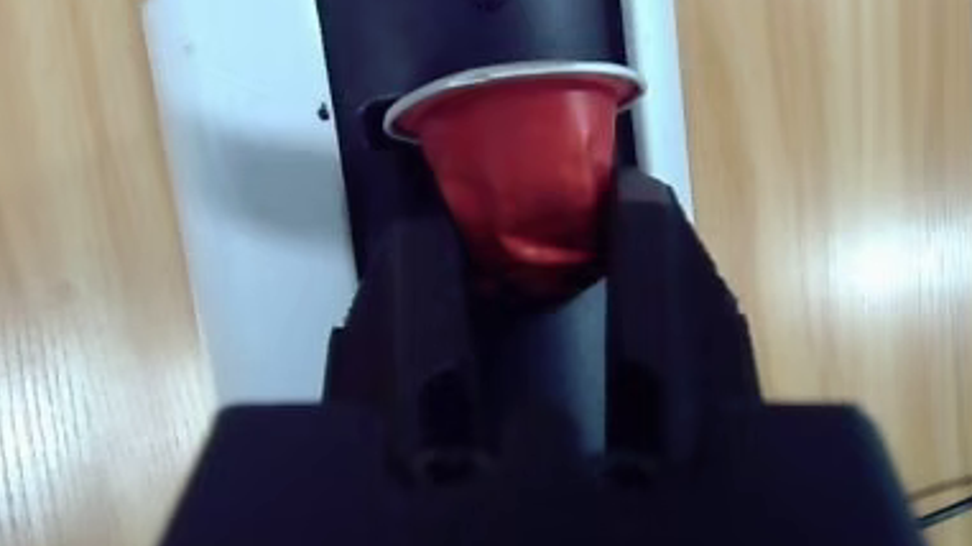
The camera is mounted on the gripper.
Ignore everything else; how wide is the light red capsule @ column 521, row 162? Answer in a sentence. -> That'd be about 3.4 cm.
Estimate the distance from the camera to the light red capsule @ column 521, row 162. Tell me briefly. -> Roughly 10.1 cm.
